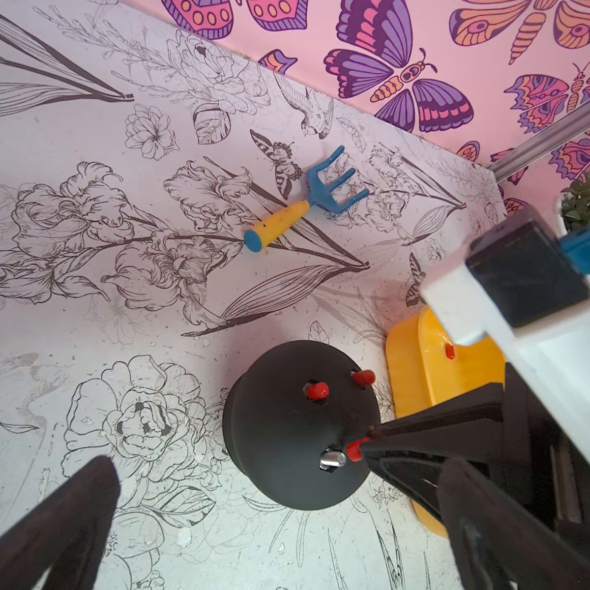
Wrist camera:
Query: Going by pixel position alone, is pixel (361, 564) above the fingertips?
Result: No.
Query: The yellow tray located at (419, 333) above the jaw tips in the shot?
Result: Yes.
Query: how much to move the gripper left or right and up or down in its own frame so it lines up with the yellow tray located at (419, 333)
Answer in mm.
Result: Move the gripper 154 mm to the right and 116 mm down.
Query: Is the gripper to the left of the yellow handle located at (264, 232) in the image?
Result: No.
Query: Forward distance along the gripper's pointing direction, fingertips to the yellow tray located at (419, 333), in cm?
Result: Still 24.2 cm.
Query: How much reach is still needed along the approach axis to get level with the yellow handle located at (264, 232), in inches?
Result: Approximately 11.1 in.
